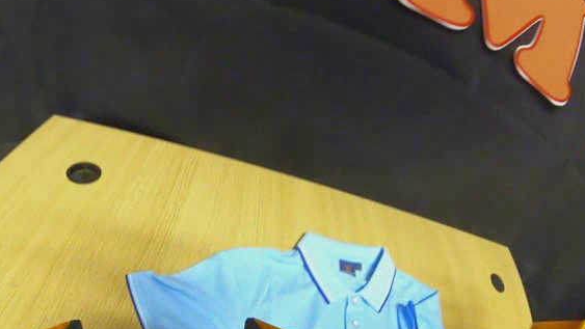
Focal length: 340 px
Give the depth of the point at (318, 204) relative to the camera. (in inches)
Approx. 23.0 in

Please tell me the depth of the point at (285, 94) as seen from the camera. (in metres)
Approx. 0.473 m

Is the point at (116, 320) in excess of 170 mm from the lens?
Yes

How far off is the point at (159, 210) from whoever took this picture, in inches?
Approx. 17.2 in

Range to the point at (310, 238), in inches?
Approx. 19.3 in

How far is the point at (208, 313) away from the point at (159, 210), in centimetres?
Approx. 18.9 cm

